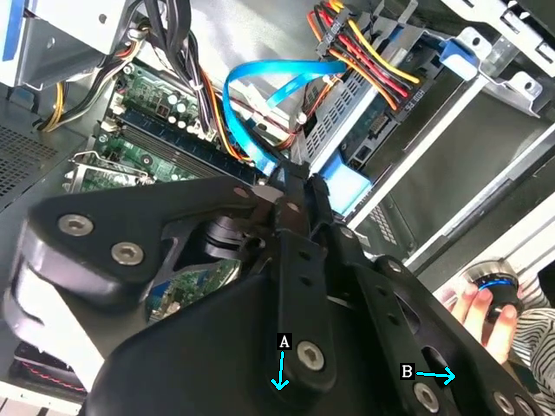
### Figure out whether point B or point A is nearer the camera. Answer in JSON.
{"estimate": "point A"}

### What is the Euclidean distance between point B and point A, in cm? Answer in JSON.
{"estimate_cm": 5.5}

